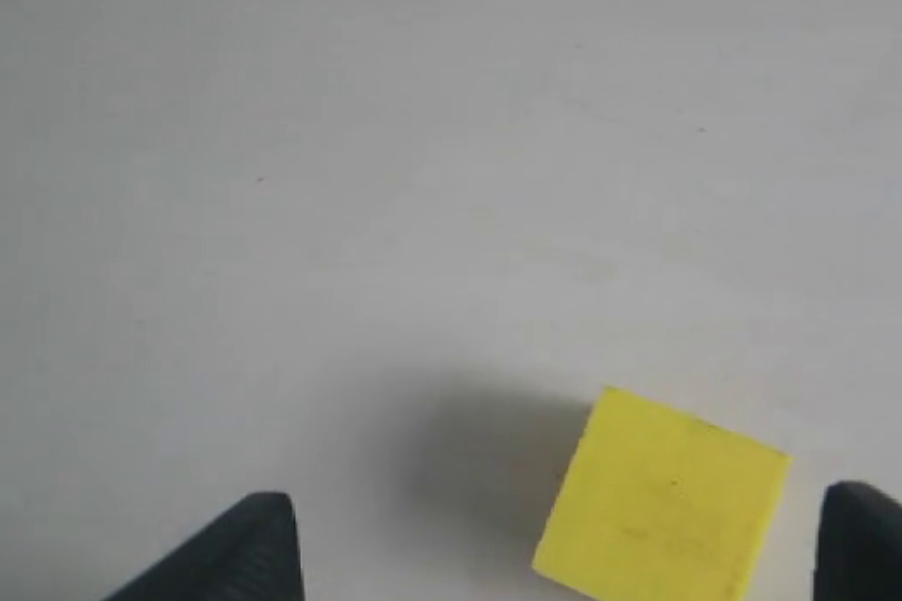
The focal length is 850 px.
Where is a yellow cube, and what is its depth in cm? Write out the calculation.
Location: (657, 527)
Edge pixels: (567, 478), (757, 554)
Apparent size = sqrt((757 - 567)**2 + (554 - 478)**2) = 205 px
Real size ~ 5.9 cm
Depth = focal length * real size / apparent size = 850 * 5.9 / 205 = 24.5 cm
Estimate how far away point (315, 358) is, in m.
0.355
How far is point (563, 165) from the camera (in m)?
0.358
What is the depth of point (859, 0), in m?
0.353
